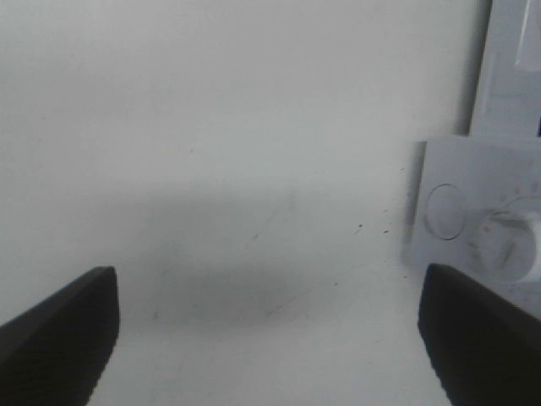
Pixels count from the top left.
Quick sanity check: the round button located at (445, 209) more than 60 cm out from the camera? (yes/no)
No
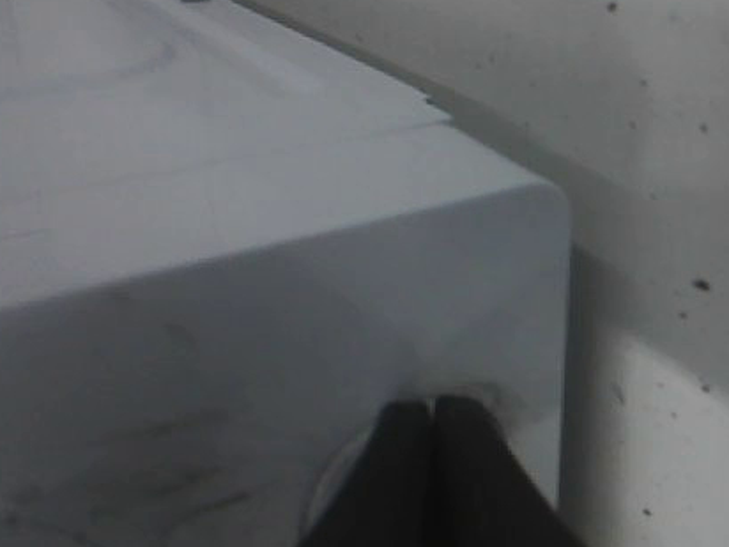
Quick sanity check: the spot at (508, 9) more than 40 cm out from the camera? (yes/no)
No
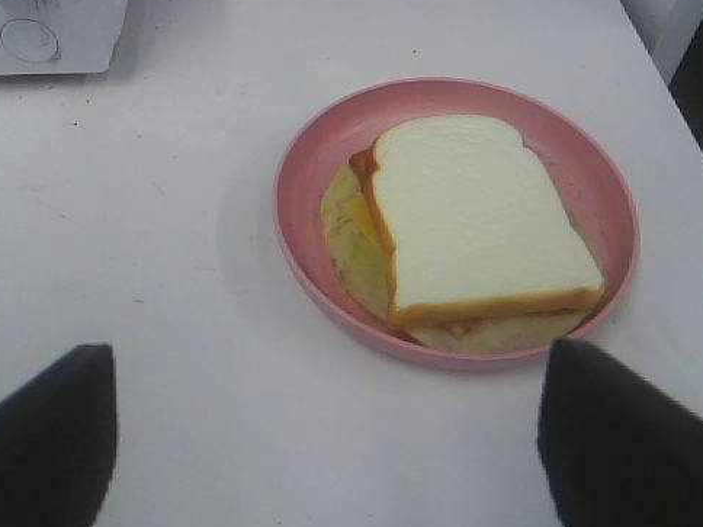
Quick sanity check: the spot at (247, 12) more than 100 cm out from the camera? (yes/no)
No
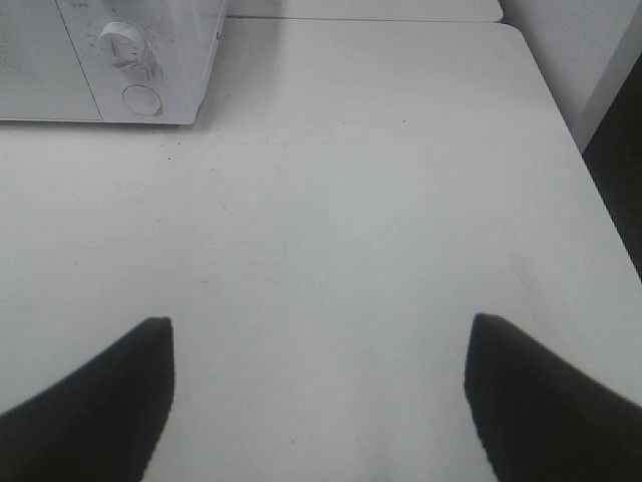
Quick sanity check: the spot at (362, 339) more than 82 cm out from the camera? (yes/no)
No
